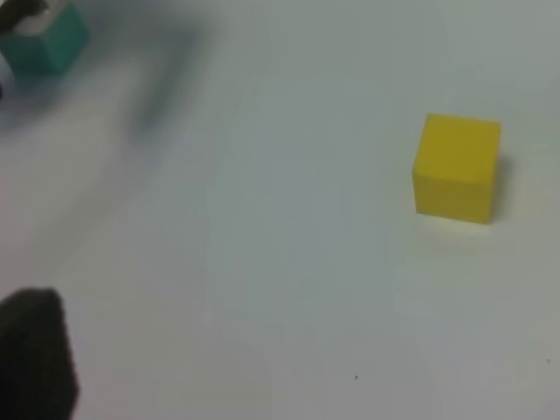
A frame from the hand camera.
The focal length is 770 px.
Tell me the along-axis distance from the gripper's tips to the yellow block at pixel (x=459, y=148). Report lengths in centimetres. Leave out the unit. 25
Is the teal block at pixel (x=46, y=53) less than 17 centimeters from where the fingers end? No
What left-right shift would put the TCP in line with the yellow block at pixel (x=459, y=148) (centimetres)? right: 6
